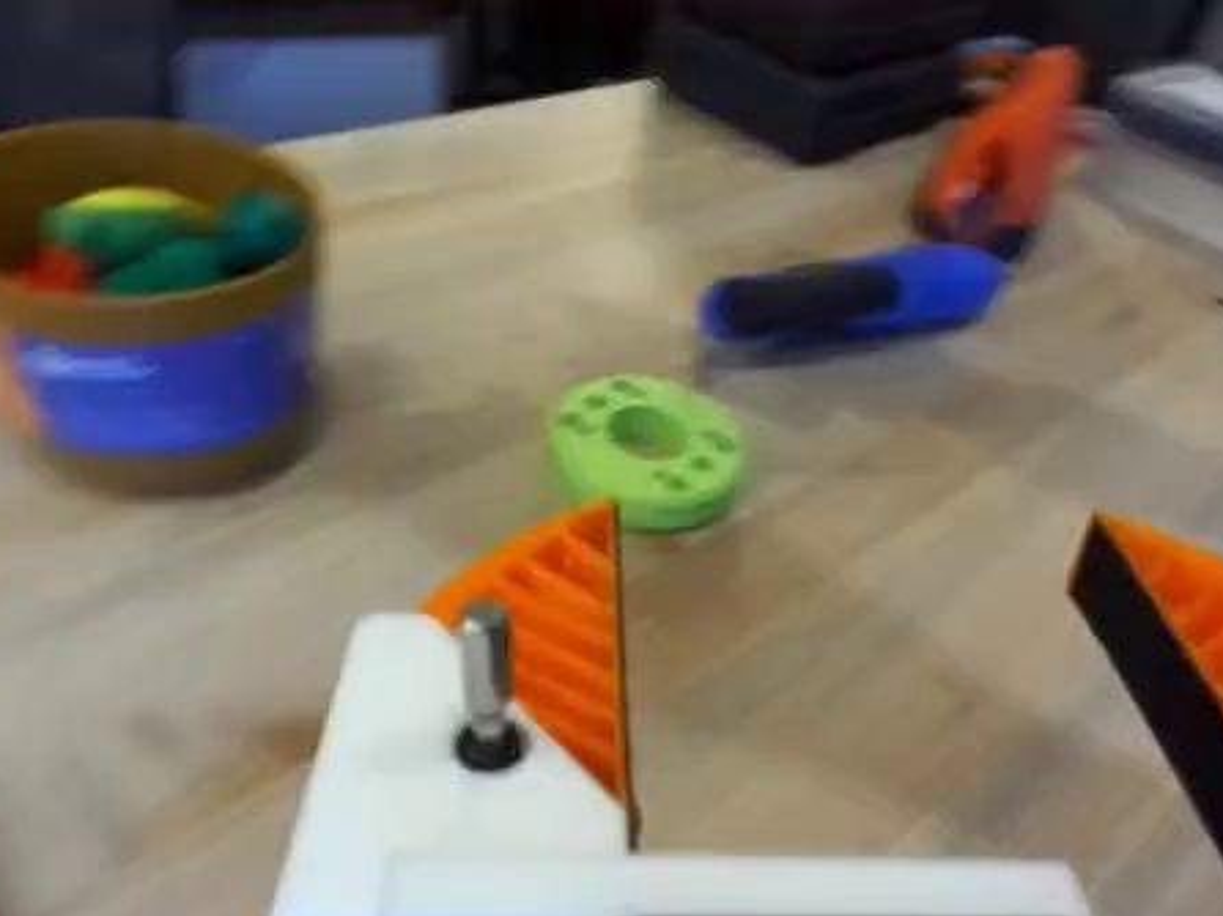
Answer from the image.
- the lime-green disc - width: 8.4 cm
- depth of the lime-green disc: 46.0 cm
